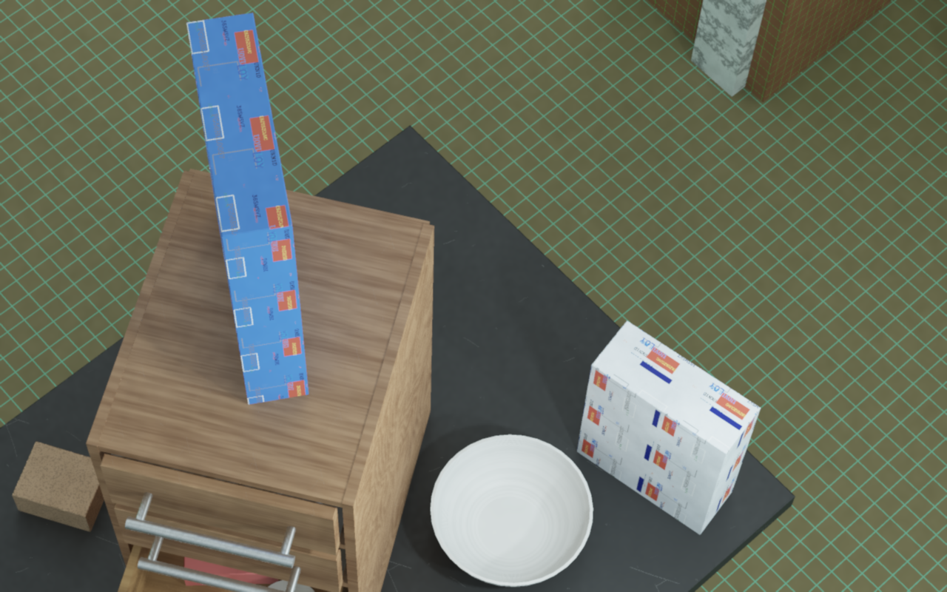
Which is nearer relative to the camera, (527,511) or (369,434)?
(369,434)

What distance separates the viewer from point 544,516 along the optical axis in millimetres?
2233

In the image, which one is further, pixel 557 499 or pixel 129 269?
pixel 129 269

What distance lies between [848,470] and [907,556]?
0.510 ft

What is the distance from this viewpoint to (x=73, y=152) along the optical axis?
3.42 m

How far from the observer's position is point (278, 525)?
1859 millimetres

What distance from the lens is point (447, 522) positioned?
7.249ft

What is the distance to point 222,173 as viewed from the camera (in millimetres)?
1618

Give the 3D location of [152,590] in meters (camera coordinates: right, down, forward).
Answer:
(-0.313, 0.286, 2.073)

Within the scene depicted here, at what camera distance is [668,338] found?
329.2cm

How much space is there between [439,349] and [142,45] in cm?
138.4

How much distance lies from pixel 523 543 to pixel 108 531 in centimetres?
43.2

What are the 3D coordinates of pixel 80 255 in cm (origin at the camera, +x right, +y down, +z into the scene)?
(-61.5, -6.3, 333.4)

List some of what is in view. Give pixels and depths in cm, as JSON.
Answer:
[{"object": "box", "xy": [664, 427], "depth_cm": 209.0}]

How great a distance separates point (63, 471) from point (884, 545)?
4.607 ft

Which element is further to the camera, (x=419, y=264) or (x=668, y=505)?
(x=668, y=505)

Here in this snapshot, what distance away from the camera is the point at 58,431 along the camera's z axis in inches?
89.33

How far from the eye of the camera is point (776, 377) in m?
3.27
